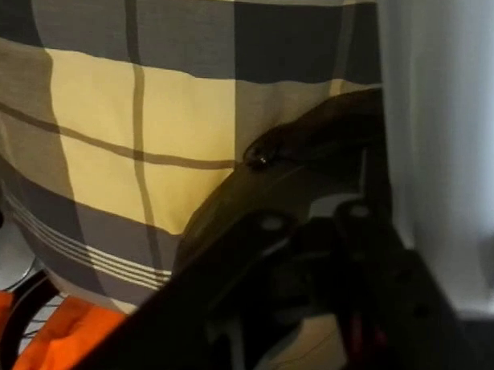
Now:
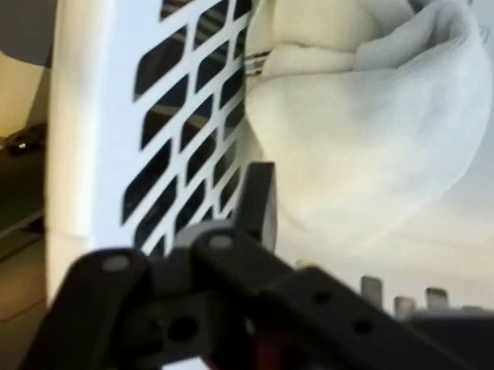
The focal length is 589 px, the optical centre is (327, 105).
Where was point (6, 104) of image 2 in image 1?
[210, 128]
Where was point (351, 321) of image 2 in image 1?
on the gripper
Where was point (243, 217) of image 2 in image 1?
on the gripper
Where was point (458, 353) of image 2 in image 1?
on the gripper
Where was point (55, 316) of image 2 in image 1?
on the gripper
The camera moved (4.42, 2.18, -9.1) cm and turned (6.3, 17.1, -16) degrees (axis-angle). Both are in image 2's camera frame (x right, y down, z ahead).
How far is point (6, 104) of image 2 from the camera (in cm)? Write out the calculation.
Match in image 1: (210, 128)
Lens distortion: small
Without the rotation = (210, 128) rotated by (-6.3, -17.1, 16) degrees = (-2, 135)
Parallax in y = 135 − 104 = 31 px
Pixels from centre = 135 − 105 = 30 px
Depth = (focal length × move down − pixels from centre × move ahead) ÷ parallax = (589 × 2.18 − 30 × (-9.1)) ÷ 31 = (1284.02 − (-273)) ÷ 31 = 1557.02 ÷ 31 = 50.2 cm
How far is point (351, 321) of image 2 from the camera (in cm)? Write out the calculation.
Match in image 1: it moves with the camera, so can't triangulate
Estimated depth ≈ 8.7 cm
